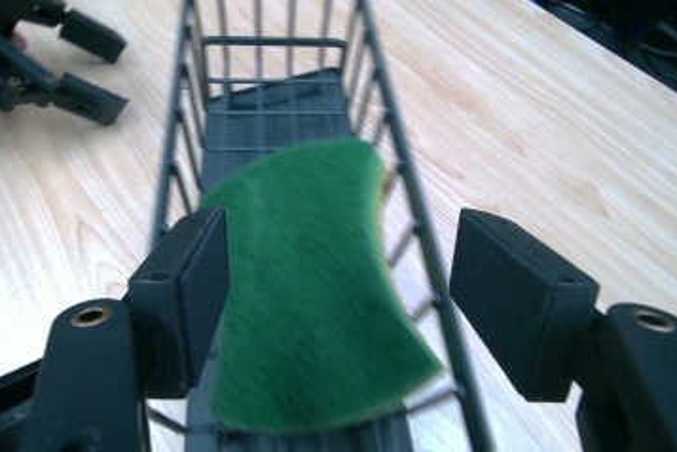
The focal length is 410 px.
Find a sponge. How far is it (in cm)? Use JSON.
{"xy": [325, 354], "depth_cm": 12.9}
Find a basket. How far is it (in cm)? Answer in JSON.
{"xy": [283, 84], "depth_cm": 26.3}
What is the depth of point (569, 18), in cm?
153.1
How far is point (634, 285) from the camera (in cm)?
25.3
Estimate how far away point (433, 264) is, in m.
0.134
